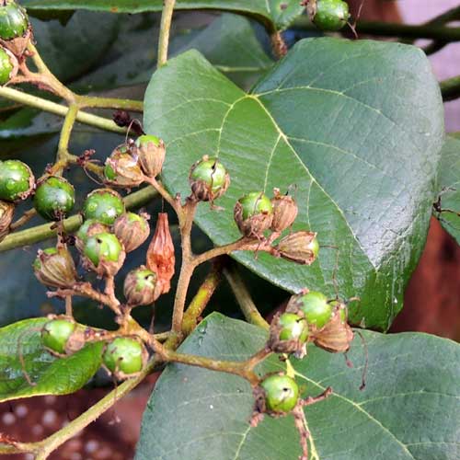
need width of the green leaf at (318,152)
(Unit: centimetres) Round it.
roughly 7 cm
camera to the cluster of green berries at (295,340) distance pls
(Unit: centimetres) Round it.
That's 26 cm.
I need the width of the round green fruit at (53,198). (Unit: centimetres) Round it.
roughly 1 cm
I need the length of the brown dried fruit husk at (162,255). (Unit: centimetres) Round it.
around 2 cm
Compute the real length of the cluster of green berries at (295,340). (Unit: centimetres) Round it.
Around 3 cm long.
